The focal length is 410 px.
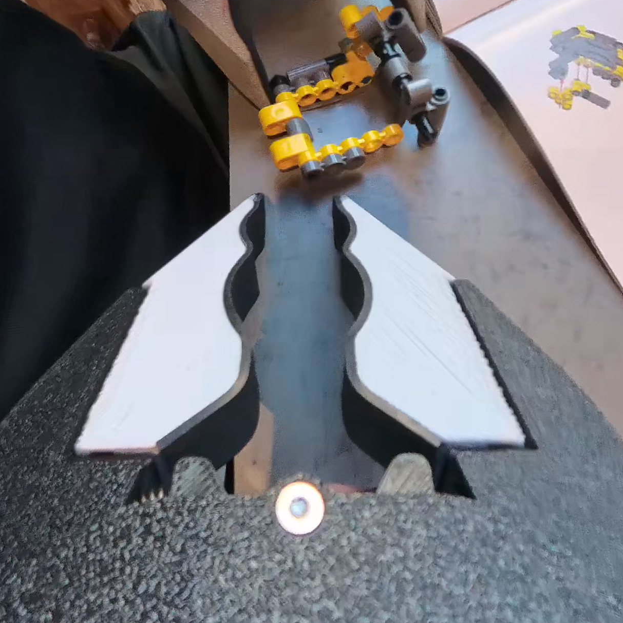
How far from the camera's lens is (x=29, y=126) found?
0.13 m

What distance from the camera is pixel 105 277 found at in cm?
13.9

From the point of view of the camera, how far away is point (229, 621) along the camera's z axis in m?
0.05

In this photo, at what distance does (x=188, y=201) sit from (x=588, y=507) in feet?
0.51

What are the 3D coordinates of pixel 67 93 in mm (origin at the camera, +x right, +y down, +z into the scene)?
(-96, -86, 147)

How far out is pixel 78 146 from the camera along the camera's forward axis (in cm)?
14.1

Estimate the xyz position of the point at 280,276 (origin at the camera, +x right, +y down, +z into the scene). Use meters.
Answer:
(-0.012, -0.015, 0.152)

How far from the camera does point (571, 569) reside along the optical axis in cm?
5.3

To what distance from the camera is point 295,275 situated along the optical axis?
0.15 meters

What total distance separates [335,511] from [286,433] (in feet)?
0.31

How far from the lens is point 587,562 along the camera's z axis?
5.7cm

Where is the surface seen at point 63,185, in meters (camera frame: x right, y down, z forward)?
(-0.085, -0.044, 0.133)

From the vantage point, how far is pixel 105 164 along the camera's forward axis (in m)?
0.14

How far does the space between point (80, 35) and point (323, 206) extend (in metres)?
0.93

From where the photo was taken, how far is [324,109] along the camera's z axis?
0.503ft
